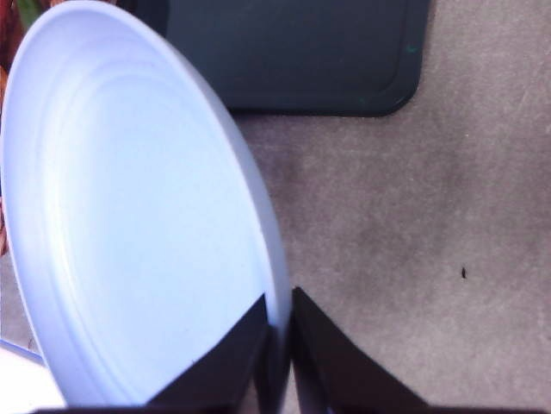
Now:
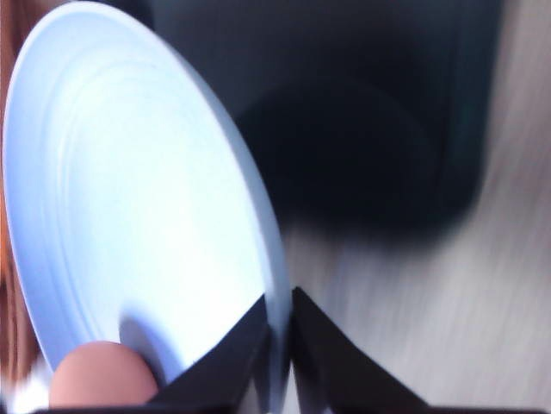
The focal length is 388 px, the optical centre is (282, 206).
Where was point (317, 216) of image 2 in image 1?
[314, 106]
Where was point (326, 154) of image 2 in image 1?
[326, 65]
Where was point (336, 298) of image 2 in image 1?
[319, 166]
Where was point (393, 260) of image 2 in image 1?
[363, 132]
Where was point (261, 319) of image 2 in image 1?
on the gripper
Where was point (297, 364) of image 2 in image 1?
on the gripper
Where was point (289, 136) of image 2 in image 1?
[299, 56]
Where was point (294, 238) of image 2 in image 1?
[290, 128]
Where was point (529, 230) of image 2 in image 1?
[446, 102]
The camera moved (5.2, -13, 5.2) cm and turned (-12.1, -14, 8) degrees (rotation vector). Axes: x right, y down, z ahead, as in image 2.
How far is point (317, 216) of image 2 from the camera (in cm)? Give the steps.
Match in image 1: (314, 106)
Lens distortion: small
With the camera's turn undone = (314, 106) rotated by (12.1, 14, -8) degrees = (398, -7)
Shift in y = -7 - 216 = -223 px
Pixels from centre = -7 - 206 = -213 px
Depth = (focal length * move down - pixels from centre * move ahead) / shift = (388 * (-13) - (-213) * 5.2) / (-223) = (-5044 - (-1107.6)) / (-223) = -3936.4 / (-223) = 17.7 cm
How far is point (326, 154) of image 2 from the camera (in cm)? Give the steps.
Match in image 1: (326, 65)
Lens distortion: small
With the camera's turn undone = (326, 65) rotated by (12.1, 14, -8) degrees = (407, -62)
Shift in y = -62 - 154 = -216 px
Pixels from centre = -62 - 206 = -268 px
Depth = (focal length * move down - pixels from centre * move ahead) / shift = (388 * (-13) - (-268) * 5.2) / (-216) = (-5044 - (-1393.6)) / (-216) = -3650.4 / (-216) = 16.9 cm
